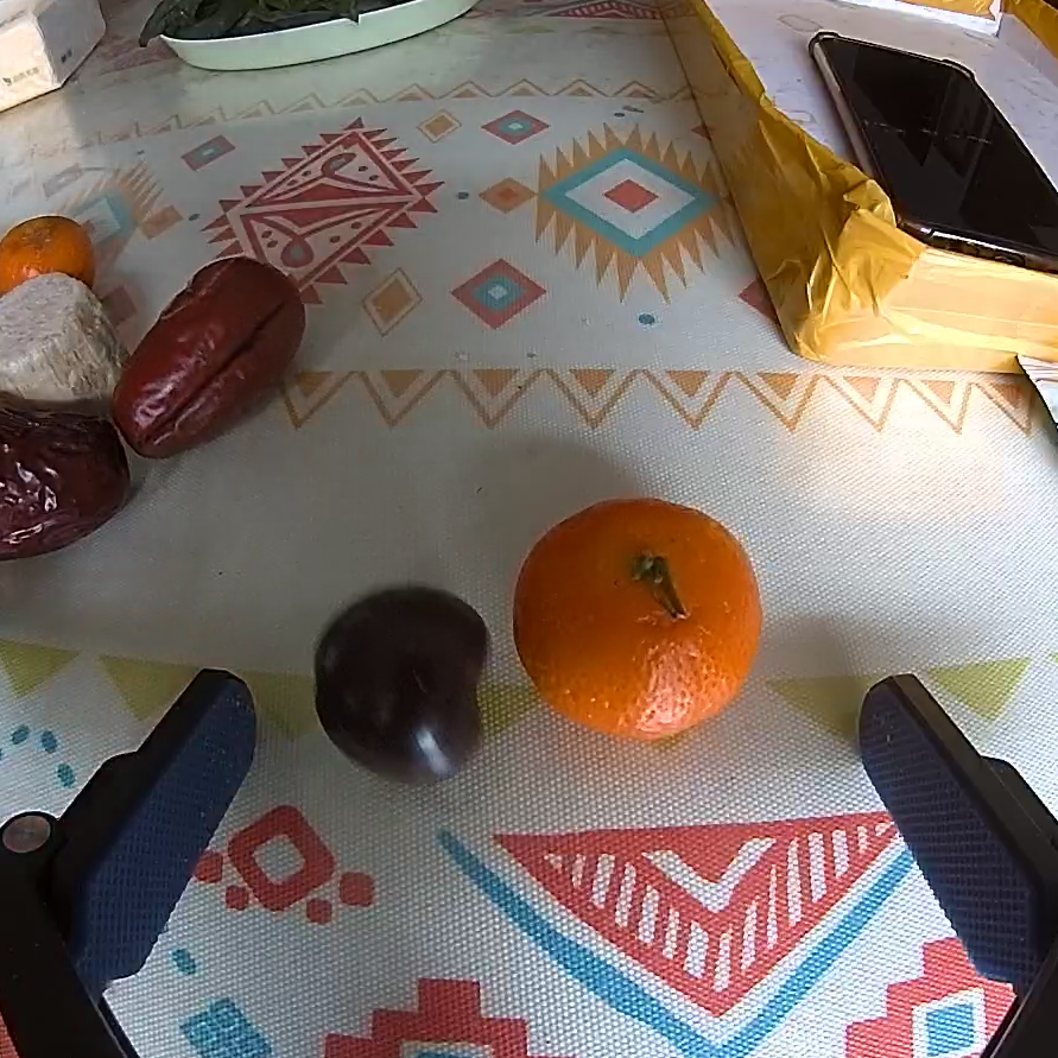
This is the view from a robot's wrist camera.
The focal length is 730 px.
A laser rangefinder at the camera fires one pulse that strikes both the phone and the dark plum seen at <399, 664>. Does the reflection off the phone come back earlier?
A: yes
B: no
B
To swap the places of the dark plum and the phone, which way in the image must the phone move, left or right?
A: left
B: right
A
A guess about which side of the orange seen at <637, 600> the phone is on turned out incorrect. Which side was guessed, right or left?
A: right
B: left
B
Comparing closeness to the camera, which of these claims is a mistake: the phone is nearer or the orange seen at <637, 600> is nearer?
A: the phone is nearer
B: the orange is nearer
A
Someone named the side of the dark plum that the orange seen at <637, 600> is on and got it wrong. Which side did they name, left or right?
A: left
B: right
A
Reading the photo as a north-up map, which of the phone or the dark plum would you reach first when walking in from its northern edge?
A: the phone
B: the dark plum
A
